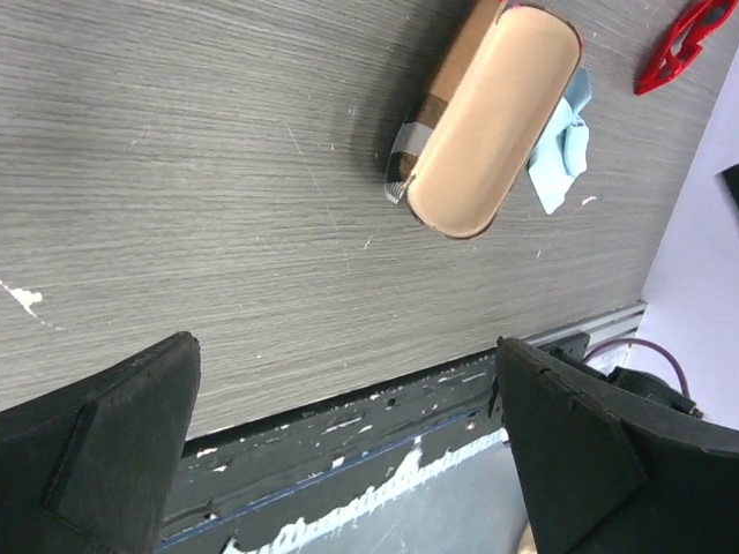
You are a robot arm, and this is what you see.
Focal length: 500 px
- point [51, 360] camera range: 21.9cm
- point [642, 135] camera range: 55.3cm
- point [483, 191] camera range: 32.5cm
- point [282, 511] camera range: 36.4cm
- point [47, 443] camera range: 7.3cm
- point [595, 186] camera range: 52.1cm
